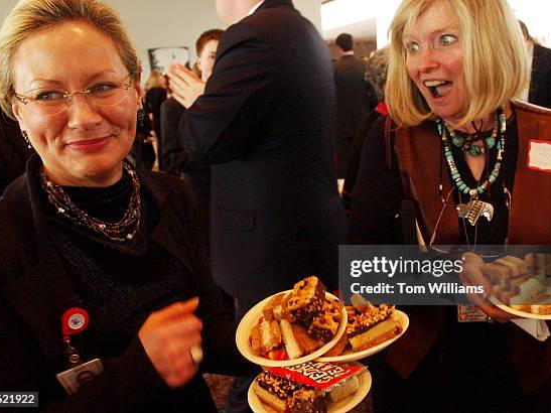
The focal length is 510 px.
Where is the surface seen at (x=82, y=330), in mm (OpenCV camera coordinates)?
(-281, 181, 744)

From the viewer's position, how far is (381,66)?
152cm

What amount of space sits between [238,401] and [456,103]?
1235 mm

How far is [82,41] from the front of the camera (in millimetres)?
732

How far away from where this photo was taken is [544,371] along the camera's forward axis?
106cm

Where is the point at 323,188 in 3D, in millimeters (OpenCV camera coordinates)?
(162, -59, 1704)

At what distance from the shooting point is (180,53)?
2599mm

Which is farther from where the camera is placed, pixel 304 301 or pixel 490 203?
pixel 490 203

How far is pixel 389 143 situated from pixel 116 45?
586 millimetres

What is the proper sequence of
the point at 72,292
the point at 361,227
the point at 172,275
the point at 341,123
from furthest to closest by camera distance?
the point at 341,123 → the point at 361,227 → the point at 172,275 → the point at 72,292

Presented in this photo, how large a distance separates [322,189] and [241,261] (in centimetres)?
36

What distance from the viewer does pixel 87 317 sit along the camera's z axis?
2.44 feet

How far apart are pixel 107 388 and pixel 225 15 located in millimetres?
1326

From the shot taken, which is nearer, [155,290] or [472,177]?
[155,290]

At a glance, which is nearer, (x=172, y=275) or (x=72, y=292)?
(x=72, y=292)

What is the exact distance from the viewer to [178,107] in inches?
92.4

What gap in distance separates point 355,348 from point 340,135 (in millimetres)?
2937

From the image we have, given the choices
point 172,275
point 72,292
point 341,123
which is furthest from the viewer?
point 341,123

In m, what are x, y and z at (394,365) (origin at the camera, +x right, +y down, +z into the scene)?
(0.26, 0.35, 1.11)

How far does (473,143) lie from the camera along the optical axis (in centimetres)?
105

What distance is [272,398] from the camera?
0.79 m

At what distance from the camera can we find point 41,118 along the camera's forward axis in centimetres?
74

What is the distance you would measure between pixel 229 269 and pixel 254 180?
0.32 metres
